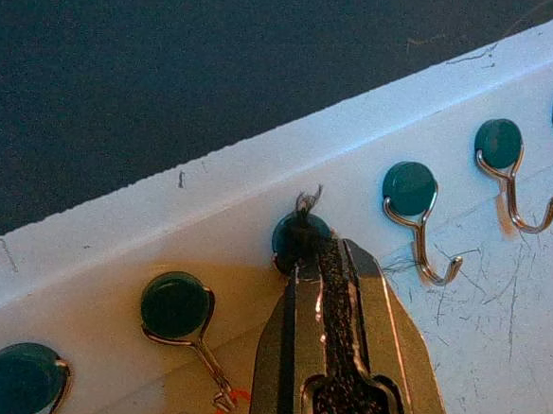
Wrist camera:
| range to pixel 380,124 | 0.126 m |
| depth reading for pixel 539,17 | 0.140 m |
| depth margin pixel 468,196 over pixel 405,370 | 0.072 m |
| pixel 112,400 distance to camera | 0.109 m |
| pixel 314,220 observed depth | 0.118 m |
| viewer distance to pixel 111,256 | 0.106 m |
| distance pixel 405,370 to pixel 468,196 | 0.092 m |
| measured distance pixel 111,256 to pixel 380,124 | 0.091 m |
